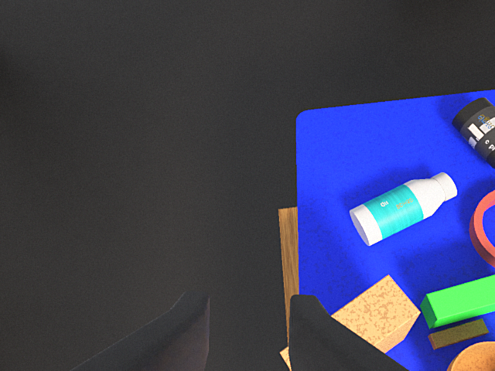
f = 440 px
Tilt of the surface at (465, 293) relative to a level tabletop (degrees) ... 0 deg
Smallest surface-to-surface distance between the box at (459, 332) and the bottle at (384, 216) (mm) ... 106mm
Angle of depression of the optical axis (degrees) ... 60 deg
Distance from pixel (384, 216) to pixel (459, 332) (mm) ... 134mm
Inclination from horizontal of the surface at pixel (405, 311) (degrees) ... 0 deg
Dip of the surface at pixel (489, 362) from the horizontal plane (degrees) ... 0 deg
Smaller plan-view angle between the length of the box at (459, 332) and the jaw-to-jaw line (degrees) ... 16 deg
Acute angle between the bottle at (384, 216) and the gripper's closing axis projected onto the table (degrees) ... 25 deg
